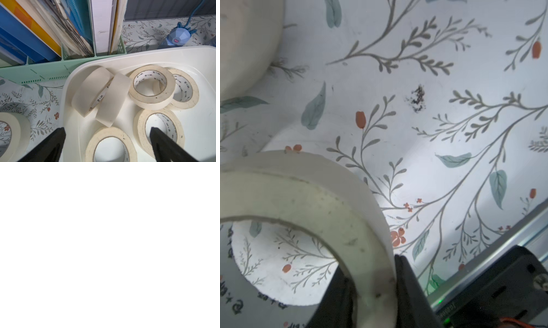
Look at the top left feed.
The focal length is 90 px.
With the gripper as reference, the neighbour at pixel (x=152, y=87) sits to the right.
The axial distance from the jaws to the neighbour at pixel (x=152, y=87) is 0.193 metres.
